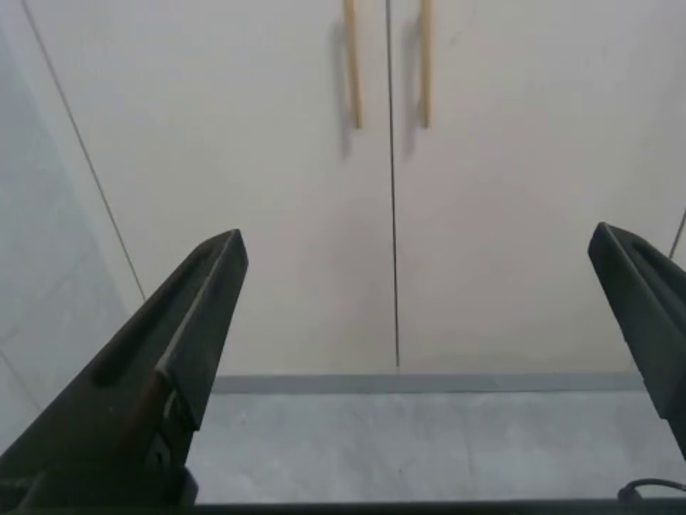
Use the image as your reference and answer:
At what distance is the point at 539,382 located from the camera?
84.2 centimetres

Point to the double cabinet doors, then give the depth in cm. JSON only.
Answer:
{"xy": [388, 170], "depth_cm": 60.9}

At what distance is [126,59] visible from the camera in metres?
0.566

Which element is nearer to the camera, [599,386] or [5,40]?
[5,40]

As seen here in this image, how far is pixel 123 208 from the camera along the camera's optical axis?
0.678 metres

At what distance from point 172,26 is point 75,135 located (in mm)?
201

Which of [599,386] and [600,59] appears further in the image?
[599,386]

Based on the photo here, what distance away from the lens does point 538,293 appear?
69.4cm

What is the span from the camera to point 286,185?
2.078 ft

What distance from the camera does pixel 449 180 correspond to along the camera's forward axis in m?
0.607

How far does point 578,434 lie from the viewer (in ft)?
2.599

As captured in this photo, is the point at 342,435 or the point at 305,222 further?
the point at 342,435

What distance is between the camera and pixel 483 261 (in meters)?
0.670

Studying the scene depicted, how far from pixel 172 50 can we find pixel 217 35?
59 mm

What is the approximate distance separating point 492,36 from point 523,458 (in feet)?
2.193

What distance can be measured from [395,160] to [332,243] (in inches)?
6.09

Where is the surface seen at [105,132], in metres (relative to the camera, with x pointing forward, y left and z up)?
(0.619, 0.299, 0.158)

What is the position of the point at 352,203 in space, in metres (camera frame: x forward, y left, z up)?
(0.640, -0.015, 0.073)
